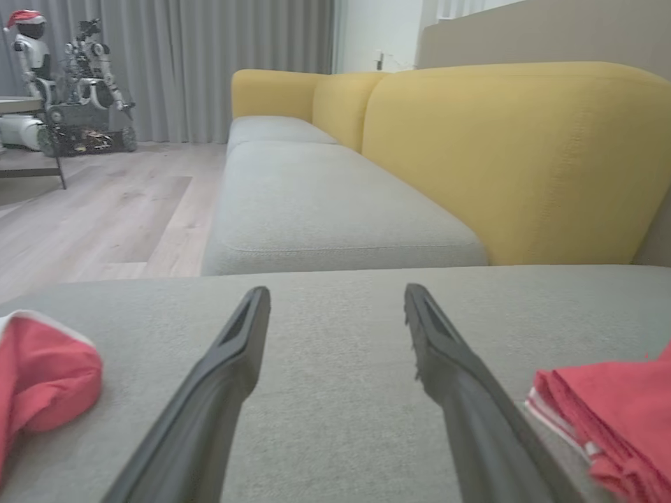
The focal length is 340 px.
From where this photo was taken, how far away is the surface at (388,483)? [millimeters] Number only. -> 198
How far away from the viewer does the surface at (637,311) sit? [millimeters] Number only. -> 390
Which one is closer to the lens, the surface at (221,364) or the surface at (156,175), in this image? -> surface at (221,364)
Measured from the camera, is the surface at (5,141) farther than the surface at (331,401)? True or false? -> True
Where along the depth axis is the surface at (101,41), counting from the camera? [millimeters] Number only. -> 2746
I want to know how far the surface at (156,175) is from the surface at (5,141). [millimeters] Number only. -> 1588
